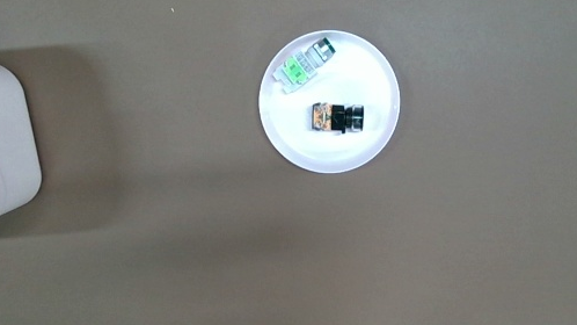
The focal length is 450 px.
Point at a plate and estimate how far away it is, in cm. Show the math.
Pixel: (358, 76)
Edges: (329, 30), (329, 172)
Size in the image = 172 - 30 = 142 px
Actual size ~ 18.4 cm
Depth = focal length * actual size / size in the image = 450 * 18.4 / 142 = 58.3 cm
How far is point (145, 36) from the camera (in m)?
0.593
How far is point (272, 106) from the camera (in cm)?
59.9
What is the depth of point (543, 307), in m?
0.649
